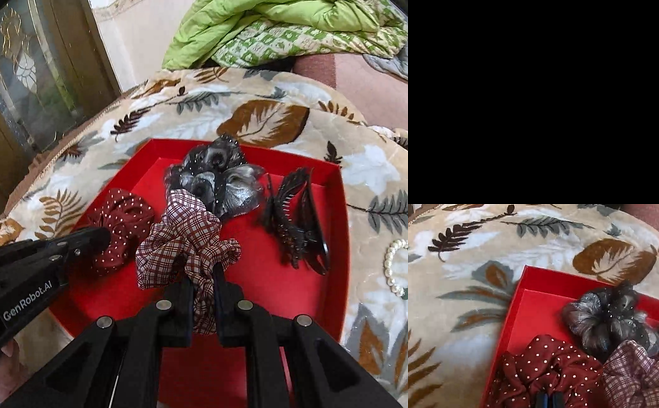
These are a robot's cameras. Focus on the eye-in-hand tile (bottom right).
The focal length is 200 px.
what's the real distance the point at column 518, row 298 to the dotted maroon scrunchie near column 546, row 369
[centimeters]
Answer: Roughly 9.5 centimeters.
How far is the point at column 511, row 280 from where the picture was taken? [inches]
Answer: Roughly 10.1 inches.
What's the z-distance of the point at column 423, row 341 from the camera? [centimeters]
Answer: Roughly 17.9 centimeters.
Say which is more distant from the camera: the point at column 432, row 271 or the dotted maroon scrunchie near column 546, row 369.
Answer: The point at column 432, row 271.
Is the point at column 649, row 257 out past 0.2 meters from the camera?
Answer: Yes.
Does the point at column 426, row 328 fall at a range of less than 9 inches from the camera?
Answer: Yes.
